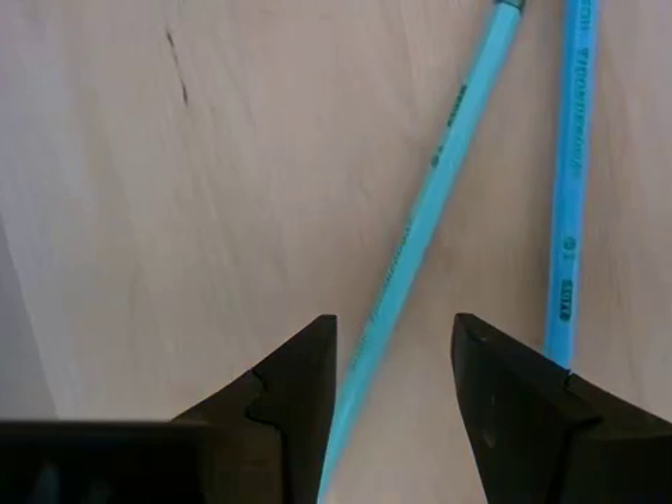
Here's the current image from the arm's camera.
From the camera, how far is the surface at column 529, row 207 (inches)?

It's about 4.8 in away.

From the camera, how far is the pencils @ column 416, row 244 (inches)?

It's about 4.9 in away.

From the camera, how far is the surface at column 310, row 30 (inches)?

It's about 5.0 in away.

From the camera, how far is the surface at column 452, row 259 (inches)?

It's about 5.0 in away.

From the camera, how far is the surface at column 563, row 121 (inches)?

It's about 4.5 in away.

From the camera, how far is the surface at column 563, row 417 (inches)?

It's about 2.3 in away.

